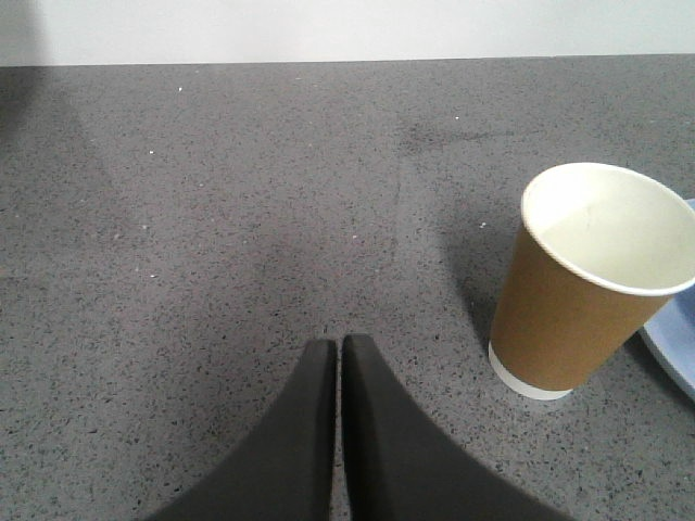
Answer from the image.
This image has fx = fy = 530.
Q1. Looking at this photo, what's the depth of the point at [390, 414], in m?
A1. 0.084 metres

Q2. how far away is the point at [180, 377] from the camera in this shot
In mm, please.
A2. 343 millimetres

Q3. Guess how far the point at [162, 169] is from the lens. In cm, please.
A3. 48.2 centimetres

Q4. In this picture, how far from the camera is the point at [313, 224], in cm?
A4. 44.0 centimetres

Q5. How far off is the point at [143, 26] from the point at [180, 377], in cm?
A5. 40.2 centimetres

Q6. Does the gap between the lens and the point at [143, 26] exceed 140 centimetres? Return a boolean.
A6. false

